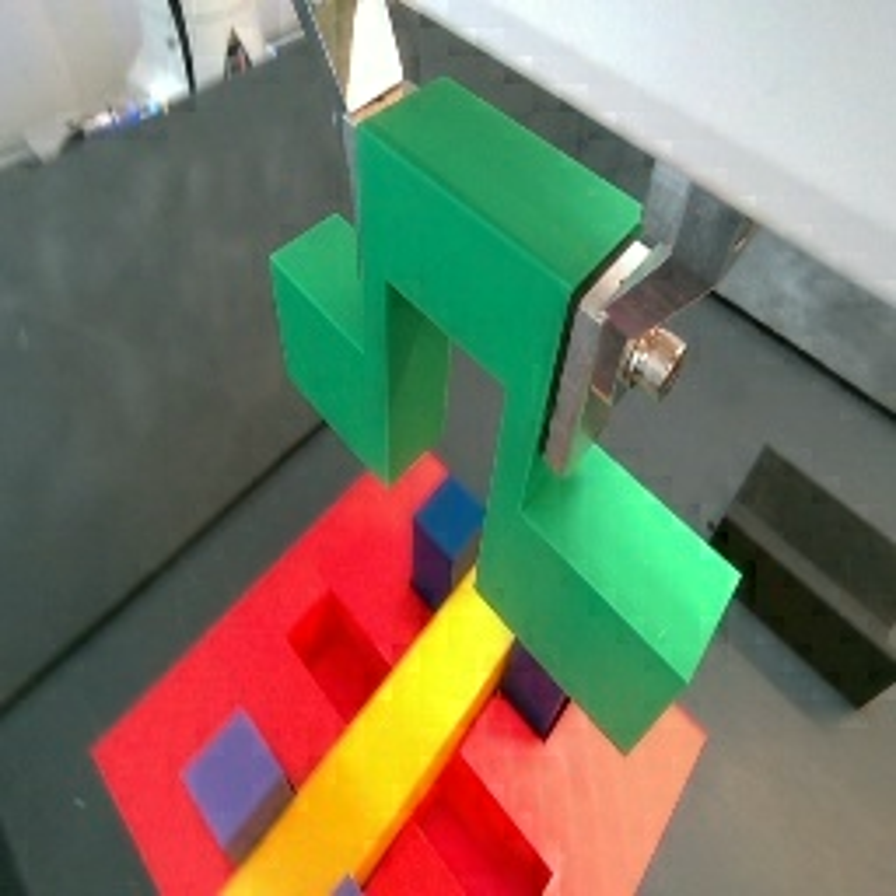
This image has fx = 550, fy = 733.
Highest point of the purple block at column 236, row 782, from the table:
4 in
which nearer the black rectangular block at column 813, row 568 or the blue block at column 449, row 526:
the blue block
